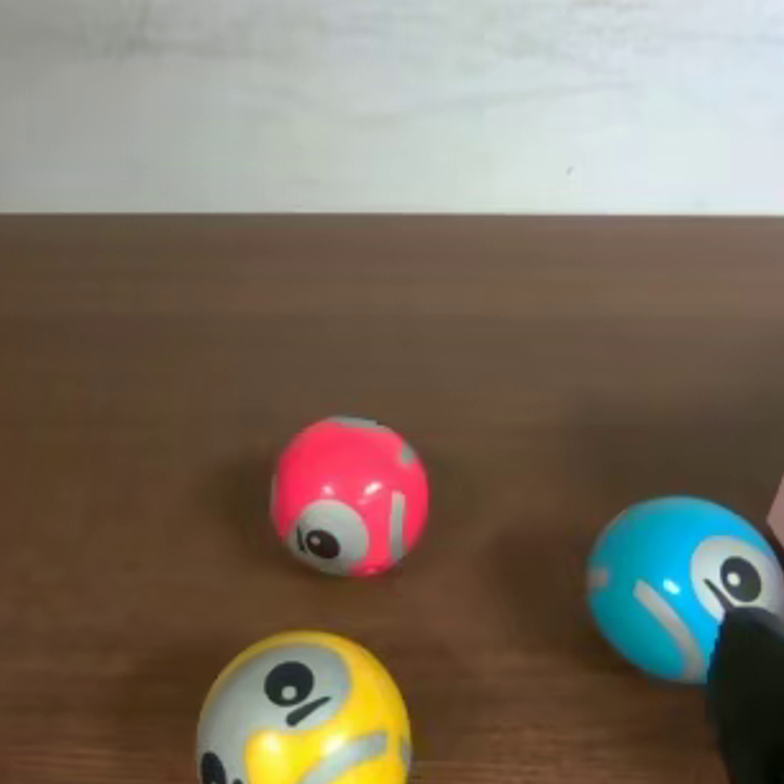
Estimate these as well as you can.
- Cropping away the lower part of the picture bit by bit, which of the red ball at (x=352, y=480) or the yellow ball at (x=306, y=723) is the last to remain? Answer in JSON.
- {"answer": "the red ball"}
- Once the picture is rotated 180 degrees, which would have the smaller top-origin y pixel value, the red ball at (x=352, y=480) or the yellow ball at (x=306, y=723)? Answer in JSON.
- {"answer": "the yellow ball"}
